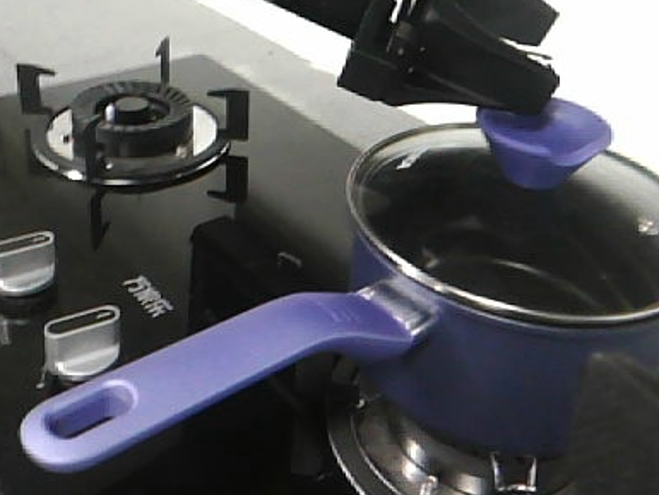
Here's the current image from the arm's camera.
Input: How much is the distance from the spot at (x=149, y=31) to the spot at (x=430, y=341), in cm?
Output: Roughly 74.3 centimetres in a straight line.
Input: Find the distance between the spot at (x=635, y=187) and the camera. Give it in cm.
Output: That's 43.1 centimetres.
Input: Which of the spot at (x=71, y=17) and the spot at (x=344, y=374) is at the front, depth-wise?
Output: The spot at (x=344, y=374) is closest.
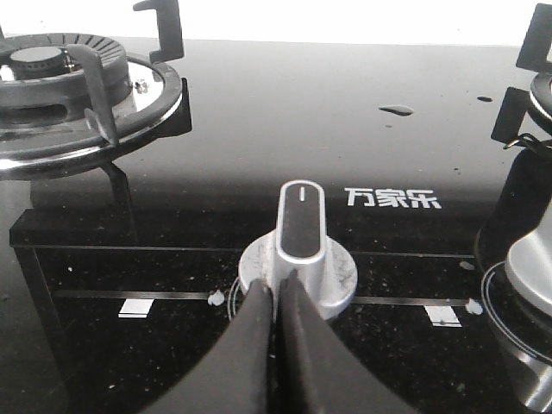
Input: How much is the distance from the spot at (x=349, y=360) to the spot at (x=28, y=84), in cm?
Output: Roughly 24.9 centimetres in a straight line.
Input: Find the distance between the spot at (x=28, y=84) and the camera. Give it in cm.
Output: That's 24.8 centimetres.
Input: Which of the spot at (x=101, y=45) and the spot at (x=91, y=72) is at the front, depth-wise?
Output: The spot at (x=91, y=72) is closest.
